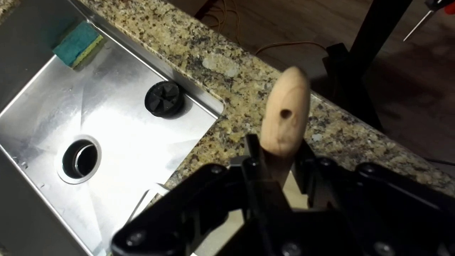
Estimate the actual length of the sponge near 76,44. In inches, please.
about 4.4 inches

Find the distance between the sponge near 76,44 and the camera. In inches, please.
about 25.5 inches

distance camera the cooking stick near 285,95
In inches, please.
about 5.7 inches

